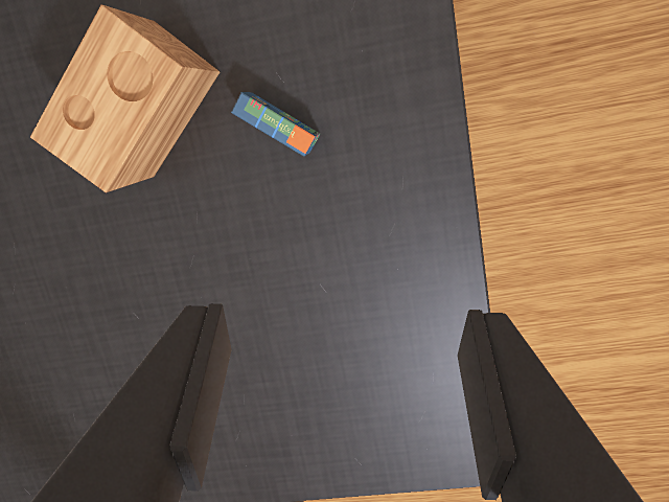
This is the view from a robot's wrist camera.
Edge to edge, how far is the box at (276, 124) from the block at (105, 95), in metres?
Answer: about 0.03 meters
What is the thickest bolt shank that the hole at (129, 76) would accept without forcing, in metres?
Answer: about 0.03 meters
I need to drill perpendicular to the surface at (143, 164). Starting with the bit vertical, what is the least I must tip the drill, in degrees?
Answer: about 90 degrees
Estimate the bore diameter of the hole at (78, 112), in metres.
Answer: about 0.02 meters
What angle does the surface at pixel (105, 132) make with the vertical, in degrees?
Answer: about 90 degrees
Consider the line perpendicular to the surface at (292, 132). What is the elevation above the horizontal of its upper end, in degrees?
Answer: about 89 degrees
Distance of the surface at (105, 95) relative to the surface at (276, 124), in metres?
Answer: about 0.11 meters
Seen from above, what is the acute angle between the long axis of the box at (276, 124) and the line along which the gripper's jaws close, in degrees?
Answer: about 29 degrees
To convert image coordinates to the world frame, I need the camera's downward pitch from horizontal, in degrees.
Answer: about 73 degrees
